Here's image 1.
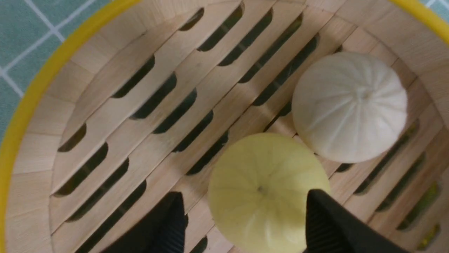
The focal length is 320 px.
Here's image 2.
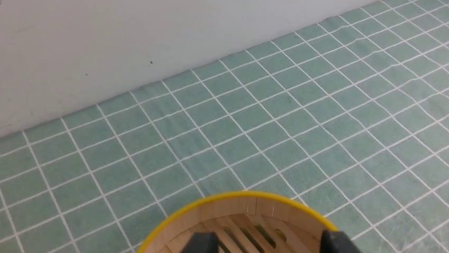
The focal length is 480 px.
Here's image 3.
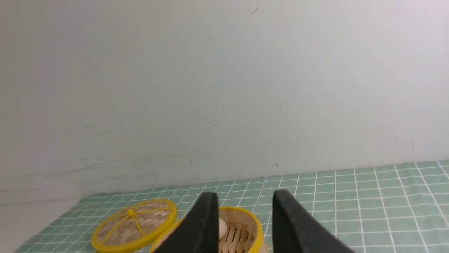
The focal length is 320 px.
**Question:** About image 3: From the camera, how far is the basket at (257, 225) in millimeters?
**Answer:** 602

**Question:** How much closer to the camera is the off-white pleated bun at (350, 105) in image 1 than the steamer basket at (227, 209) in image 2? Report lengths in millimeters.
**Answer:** 366

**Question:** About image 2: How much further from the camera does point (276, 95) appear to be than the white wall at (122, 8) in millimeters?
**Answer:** 92

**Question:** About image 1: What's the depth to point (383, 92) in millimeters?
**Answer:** 138

